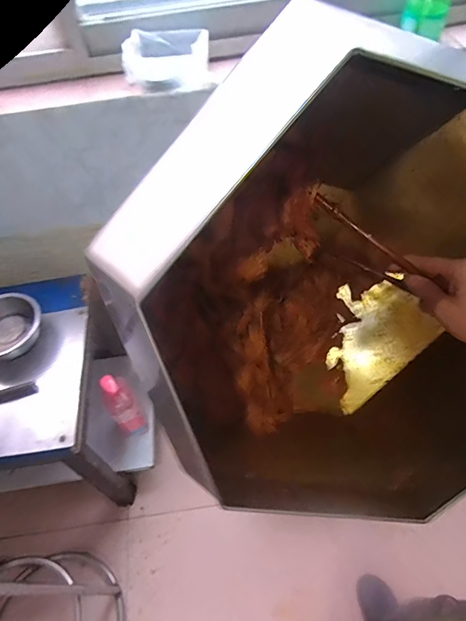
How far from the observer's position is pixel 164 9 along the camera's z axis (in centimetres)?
93.6

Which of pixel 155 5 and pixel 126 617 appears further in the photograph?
pixel 126 617

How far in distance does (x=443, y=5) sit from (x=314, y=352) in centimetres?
79.7

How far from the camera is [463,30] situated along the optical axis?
95.6 centimetres

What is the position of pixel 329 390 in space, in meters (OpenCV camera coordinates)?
(0.167, 0.139, 0.722)

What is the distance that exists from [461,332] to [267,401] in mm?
335

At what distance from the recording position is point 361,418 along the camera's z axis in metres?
0.695

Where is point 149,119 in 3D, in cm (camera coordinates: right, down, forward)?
(-18.4, -42.1, 91.8)

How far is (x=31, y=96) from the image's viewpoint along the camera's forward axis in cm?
95.4

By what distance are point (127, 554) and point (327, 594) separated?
576mm

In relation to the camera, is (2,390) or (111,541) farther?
(111,541)

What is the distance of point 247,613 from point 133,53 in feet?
4.561

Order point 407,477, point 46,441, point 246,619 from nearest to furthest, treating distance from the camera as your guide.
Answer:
1. point 407,477
2. point 46,441
3. point 246,619

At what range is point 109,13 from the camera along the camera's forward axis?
0.923 meters

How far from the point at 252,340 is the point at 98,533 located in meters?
0.986

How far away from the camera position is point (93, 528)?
1250 millimetres

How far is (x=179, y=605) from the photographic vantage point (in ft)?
3.768

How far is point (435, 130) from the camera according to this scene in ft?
1.922

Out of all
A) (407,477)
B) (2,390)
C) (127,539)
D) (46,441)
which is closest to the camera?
(407,477)

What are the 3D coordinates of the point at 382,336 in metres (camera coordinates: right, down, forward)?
(0.256, 0.045, 0.714)

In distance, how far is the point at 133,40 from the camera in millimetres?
875

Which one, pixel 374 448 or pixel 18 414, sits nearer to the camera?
pixel 374 448

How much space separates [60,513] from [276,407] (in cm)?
93.2
